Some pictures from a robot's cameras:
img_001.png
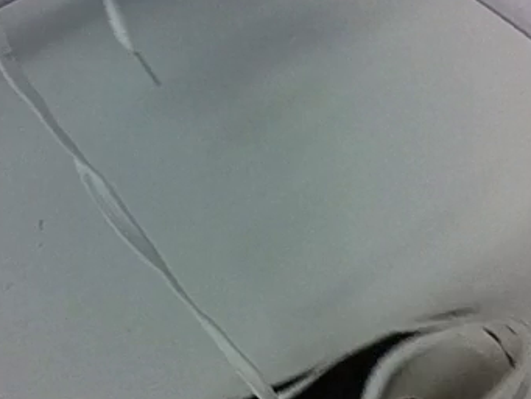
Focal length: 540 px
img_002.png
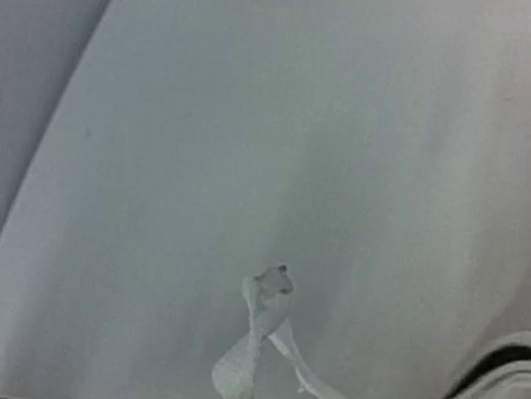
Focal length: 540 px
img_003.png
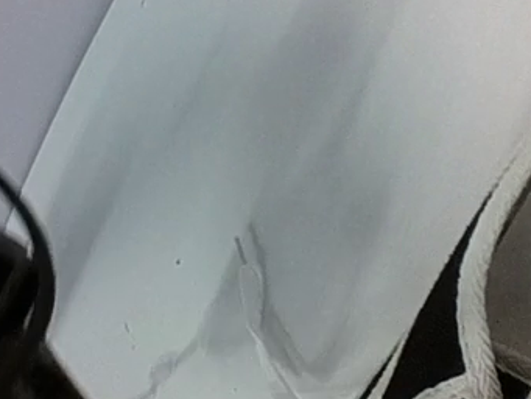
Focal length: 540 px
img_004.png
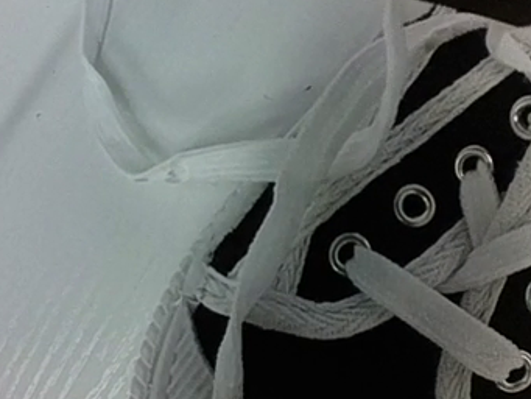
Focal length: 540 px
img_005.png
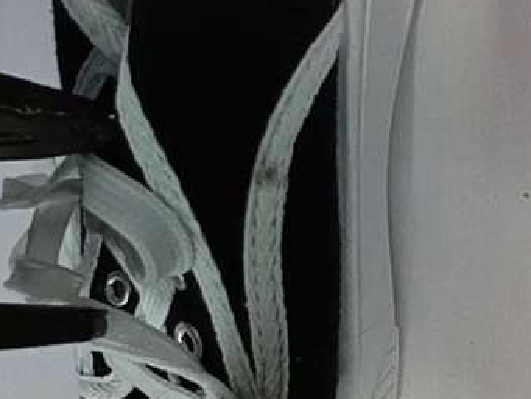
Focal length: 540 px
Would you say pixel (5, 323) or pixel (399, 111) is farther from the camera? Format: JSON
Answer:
{"answer": "pixel (399, 111)"}
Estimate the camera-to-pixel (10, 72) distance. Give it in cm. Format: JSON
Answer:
{"answer_cm": 24.3}
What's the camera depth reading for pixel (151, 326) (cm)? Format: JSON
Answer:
{"answer_cm": 10.4}
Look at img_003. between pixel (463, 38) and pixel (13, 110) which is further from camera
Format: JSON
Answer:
{"answer": "pixel (13, 110)"}
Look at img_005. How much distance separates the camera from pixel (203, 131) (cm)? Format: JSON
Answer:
{"answer_cm": 8.3}
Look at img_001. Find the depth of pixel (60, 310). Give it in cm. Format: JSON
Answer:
{"answer_cm": 33.1}
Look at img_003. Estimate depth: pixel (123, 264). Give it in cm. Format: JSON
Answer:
{"answer_cm": 36.3}
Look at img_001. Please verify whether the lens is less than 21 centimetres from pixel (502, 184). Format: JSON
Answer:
{"answer": false}
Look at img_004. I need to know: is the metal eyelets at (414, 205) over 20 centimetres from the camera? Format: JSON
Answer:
{"answer": false}
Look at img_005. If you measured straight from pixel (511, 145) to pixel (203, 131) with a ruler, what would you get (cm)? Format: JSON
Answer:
{"answer_cm": 7.0}
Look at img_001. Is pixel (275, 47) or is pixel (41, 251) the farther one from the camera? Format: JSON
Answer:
{"answer": "pixel (275, 47)"}
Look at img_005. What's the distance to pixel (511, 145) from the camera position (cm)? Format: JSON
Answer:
{"answer_cm": 11.0}
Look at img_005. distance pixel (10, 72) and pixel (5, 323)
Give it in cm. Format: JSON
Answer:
{"answer_cm": 20.8}
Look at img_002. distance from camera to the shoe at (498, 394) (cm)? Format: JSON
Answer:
{"answer_cm": 24.5}
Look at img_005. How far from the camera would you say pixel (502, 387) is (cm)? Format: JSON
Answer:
{"answer_cm": 11.4}
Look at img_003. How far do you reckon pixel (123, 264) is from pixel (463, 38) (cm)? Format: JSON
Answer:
{"answer_cm": 26.2}
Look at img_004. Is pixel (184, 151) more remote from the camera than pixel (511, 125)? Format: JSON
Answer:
{"answer": true}
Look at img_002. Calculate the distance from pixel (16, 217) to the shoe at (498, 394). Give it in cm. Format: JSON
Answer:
{"answer_cm": 55.5}
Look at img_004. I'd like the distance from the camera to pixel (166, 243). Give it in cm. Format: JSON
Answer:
{"answer_cm": 14.9}
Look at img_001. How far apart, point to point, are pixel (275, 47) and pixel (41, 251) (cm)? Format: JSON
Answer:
{"answer_cm": 25.3}
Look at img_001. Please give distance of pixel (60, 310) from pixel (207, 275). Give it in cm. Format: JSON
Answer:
{"answer_cm": 10.2}
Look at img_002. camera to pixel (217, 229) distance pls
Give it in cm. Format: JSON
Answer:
{"answer_cm": 42.4}
